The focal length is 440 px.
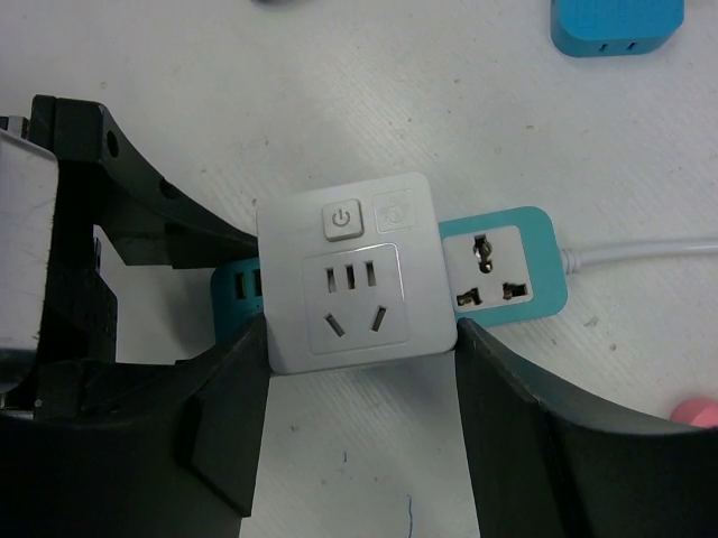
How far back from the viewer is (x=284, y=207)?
14.5 cm

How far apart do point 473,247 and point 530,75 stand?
0.108m

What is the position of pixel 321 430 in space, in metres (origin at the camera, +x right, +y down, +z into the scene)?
(-0.025, 0.082, 0.232)

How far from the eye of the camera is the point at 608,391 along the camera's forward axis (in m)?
0.210

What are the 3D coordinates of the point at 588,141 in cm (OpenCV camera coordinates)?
(10.8, -6.6, 21.5)

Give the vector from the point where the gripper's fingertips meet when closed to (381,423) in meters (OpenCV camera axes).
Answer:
(0.009, 0.058, 0.077)

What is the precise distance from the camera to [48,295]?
11.5 cm

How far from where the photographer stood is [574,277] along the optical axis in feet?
0.701

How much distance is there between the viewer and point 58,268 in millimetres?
123

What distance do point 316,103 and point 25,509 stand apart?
0.739ft

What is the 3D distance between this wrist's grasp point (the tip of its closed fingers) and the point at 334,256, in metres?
0.028

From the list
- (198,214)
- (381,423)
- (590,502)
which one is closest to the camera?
(590,502)

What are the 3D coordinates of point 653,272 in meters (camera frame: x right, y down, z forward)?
(0.136, -0.001, 0.208)

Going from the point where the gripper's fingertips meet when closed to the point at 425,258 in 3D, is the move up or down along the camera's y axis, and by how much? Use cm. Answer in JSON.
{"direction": "up", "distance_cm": 2.3}

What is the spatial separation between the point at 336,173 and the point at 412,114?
5.0cm

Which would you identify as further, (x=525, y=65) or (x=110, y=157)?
(x=525, y=65)

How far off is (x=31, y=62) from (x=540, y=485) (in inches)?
13.73

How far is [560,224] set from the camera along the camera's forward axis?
0.216 m

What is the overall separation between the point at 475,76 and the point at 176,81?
16.8 centimetres

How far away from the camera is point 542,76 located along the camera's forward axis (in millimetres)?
219

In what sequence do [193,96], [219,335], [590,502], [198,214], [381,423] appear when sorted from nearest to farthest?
[590,502] → [198,214] → [219,335] → [381,423] → [193,96]

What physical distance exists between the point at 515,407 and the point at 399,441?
0.152 metres

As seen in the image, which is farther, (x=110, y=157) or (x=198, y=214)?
(x=198, y=214)

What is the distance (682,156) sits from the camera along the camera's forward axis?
0.681 feet

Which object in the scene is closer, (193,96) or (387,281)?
(387,281)

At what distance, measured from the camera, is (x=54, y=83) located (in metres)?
0.265

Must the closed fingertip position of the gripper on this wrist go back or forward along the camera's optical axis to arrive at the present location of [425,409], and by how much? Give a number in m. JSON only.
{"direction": "forward", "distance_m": 0.074}
